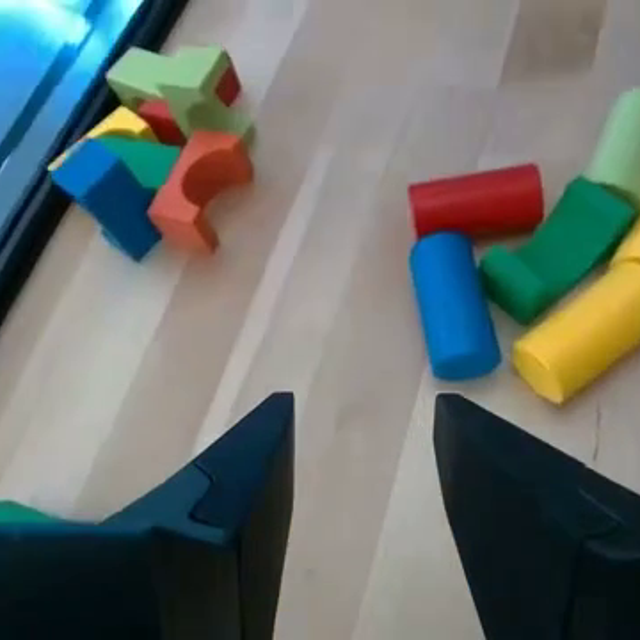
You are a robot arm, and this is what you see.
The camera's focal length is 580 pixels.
<question>Given the blue cylinder seen at [464, 356] and the red arch block seen at [212, 169], return the one farther from the camera.</question>
<answer>the red arch block</answer>
<question>Quick question, how long is the blue cylinder seen at [464, 356], in cm?</question>
<answer>Maybe 6.5 cm.</answer>
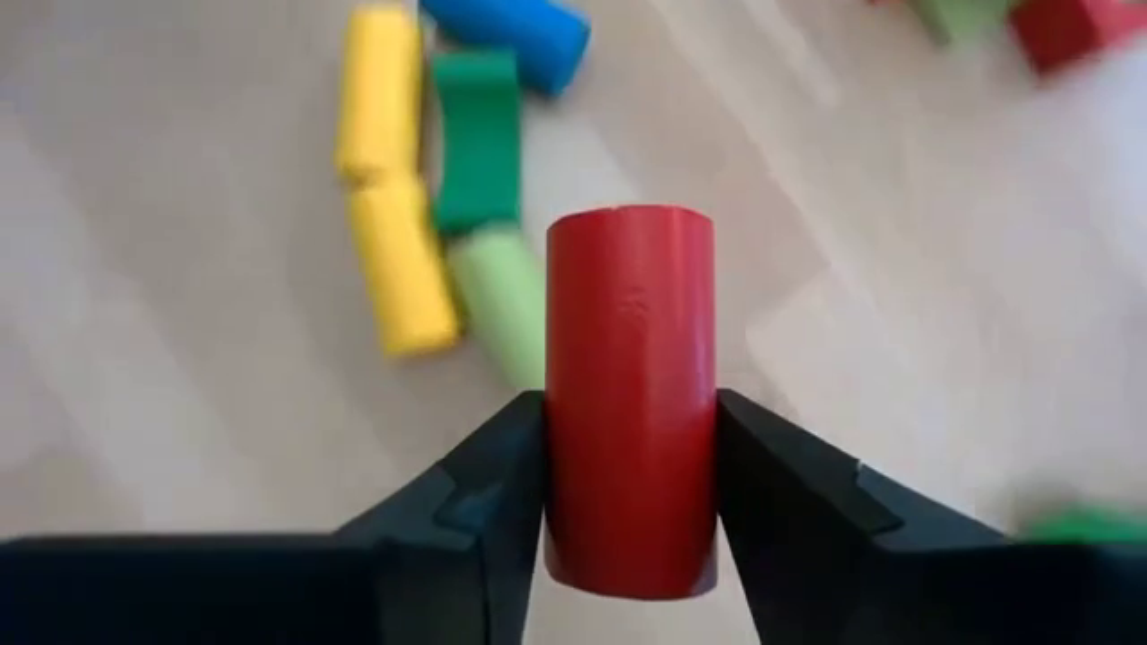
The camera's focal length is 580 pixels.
<question>Quick question, how long is the yellow cylinder seen at [416, 316], in cm?</question>
<answer>Maybe 6.3 cm.</answer>
